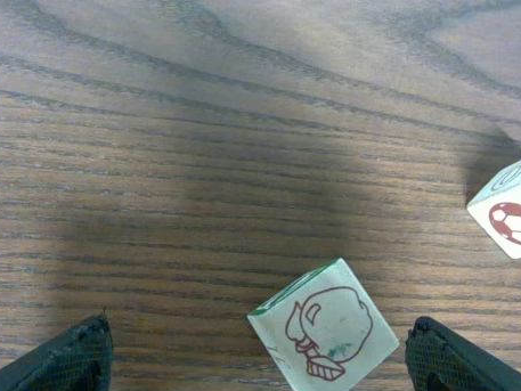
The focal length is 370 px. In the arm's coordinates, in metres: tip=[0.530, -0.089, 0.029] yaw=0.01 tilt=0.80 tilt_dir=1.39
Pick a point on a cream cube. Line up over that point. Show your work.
Cream cube: pixel (319, 324)
Where the gripper would land: (238, 335)
Offset right in the image ≈ 0.019 m
Offset up in the image ≈ 0.004 m
Image right, in the arm's axes = (cos(yaw), sin(yaw)) = (cos(0.01), sin(0.01)) = (1.000, 0.010)
Image up, in the arm's axes = (-sin(yaw), cos(yaw)) = (-0.010, 1.000)
Move = offset right × image right + offset up × image up = 0.019 × (1.000, 0.010) + 0.004 × (-0.010, 1.000) = (0.019, 0.004) m
Goal = tip + move = (0.530, -0.089) + (0.019, 0.004) = (0.549, -0.085) m
Distance to move = √(0.019² + 0.004²) = 0.019 m
Lined up already (within 0.02 m)? 0.019 < 0.02, so yes
